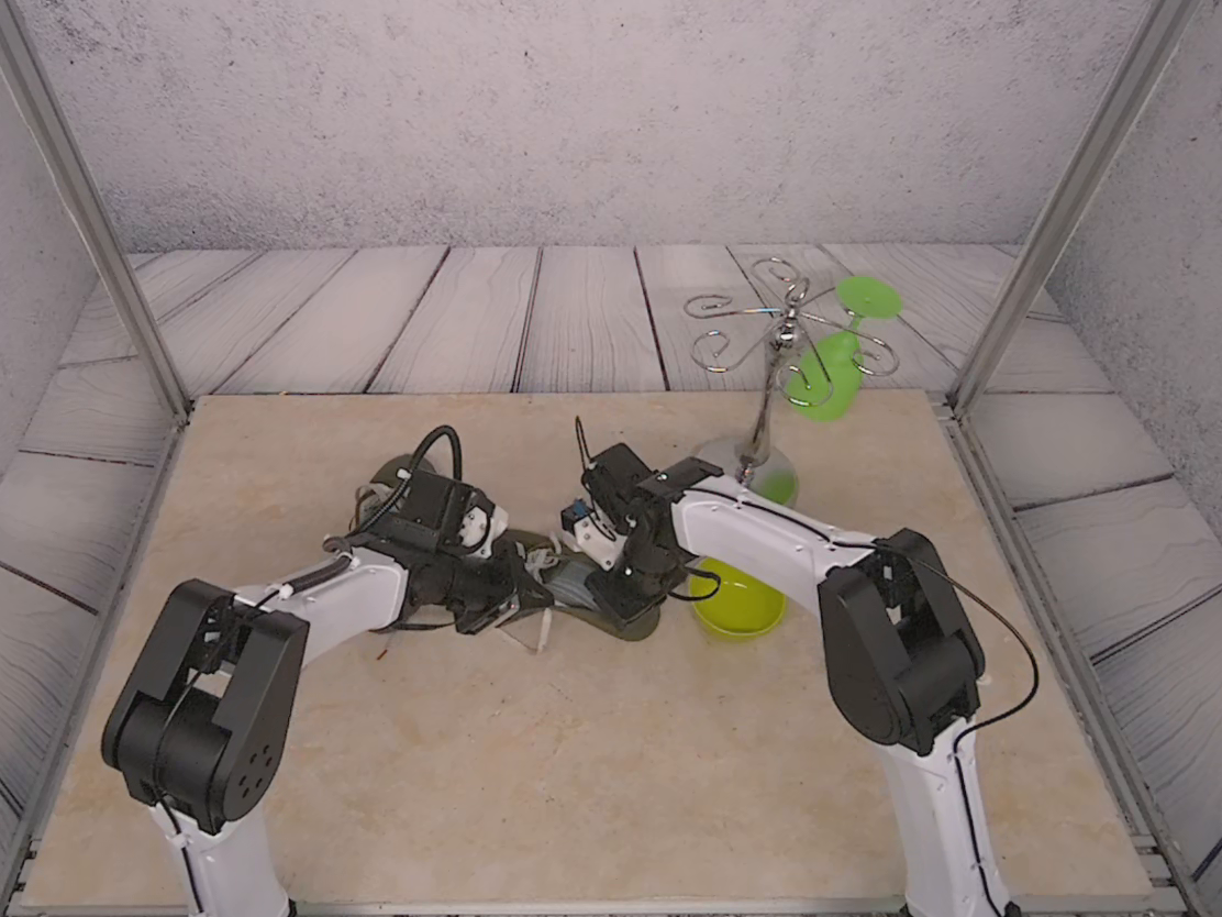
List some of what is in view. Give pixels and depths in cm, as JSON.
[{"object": "green plastic wine glass", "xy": [817, 390], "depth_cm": 103.4}]
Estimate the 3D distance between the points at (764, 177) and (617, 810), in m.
0.747
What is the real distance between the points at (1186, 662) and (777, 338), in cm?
53.8
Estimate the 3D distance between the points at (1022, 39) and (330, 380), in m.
0.967
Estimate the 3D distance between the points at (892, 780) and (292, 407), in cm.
93.6
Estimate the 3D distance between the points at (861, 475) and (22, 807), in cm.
109.9
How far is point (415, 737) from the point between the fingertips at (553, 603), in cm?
20.9
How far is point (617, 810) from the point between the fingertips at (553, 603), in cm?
22.3
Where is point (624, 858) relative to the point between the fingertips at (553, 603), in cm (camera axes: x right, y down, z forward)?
6.8, 23.8, -9.6
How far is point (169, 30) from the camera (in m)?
0.877
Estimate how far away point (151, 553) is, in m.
1.072
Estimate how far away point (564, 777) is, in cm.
88.0
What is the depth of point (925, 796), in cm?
59.4
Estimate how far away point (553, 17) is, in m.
0.873
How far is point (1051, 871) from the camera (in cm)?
82.4
